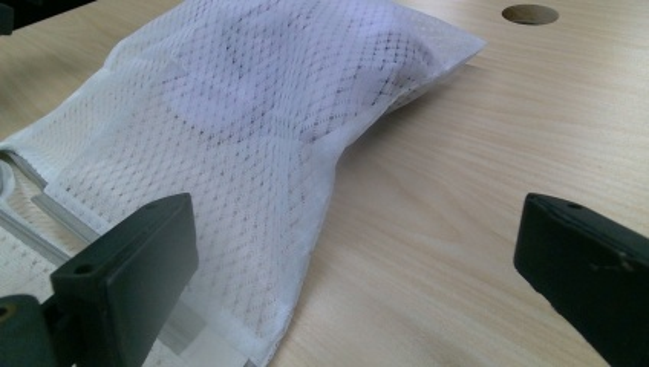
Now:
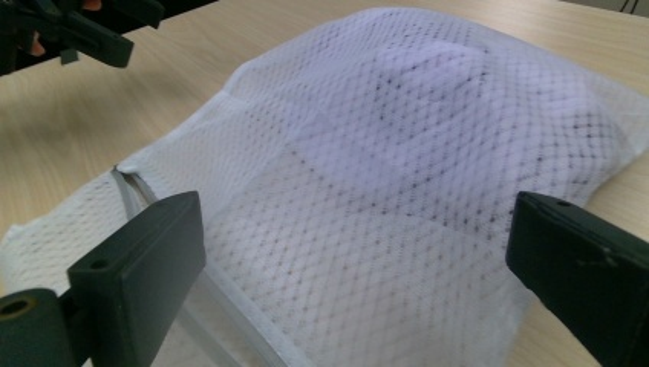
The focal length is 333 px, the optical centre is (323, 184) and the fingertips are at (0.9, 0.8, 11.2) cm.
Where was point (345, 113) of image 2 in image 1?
[195, 60]
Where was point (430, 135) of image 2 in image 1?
[264, 65]
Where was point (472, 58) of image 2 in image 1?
[301, 2]
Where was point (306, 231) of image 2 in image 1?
[163, 161]
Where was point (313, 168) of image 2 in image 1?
[168, 109]
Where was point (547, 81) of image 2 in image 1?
[360, 13]
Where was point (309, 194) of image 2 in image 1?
[166, 131]
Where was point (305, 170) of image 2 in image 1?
[163, 114]
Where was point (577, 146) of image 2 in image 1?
[376, 56]
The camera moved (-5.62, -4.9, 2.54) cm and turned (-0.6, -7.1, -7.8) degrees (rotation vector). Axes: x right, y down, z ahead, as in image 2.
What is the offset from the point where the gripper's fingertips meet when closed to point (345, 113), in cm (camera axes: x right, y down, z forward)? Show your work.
In image 1: (195, 60)
Lens distortion: small
Without the rotation = (195, 60) rotated by (0.6, 7.1, 7.8) degrees = (257, 47)
Disparity in x = 257 − 345 = -88 px
Pixels from centre = 257 − 323 = -66 px
Depth = (focal length × move right − pixels from centre × move ahead) ÷ disparity = (333 × (-5.62) − (-66) × 2.54) ÷ (-88) = (-1871.46 − (-167.64)) ÷ (-88) = -1703.82 ÷ (-88) = 19.4 cm
Right of the camera = (x − centre x) × depth ÷ focal length = (345 − 323) × 19.4 ÷ 333 = 1.3 cm
Down from the camera = (y − centre y) × depth ÷ focal length = (113 − 184) × 19.4 ÷ 333 = -4.1 cm
Offset = (right, down, depth) − fingertips = (1.3, -4.1, 19.4) − (0.9, 0.8, 11.2) = (0.4, -4.9, 8.2) cm
Between the fingers? no
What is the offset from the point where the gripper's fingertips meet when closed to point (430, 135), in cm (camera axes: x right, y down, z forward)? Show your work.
In image 1: (264, 65)
Lens distortion: small
Without the rotation = (264, 65) rotated by (0.6, 7.1, 7.8) degrees = (322, 58)
Disparity in x = 322 − 430 = -108 px
Pixels from centre = 322 − 323 = -1 px
Depth = (focal length × move right − pixels from centre × move ahead) ÷ disparity = (333 × (-5.62) − (-1) × 2.54) ÷ (-108) = (-1871.46 − (-2.54)) ÷ (-108) = -1868.92 ÷ (-108) = 17.3 cm
Right of the camera = (x − centre x) × depth ÷ focal length = (430 − 323) × 17.3 ÷ 333 = 5.6 cm
Down from the camera = (y − centre y) × depth ÷ focal length = (135 − 184) × 17.3 ÷ 333 = -2.5 cm
Offset = (right, down, depth) − fingertips = (5.6, -2.5, 17.3) − (0.9, 0.8, 11.2) = (4.7, -3.3, 6.1) cm
Between the fingers? no
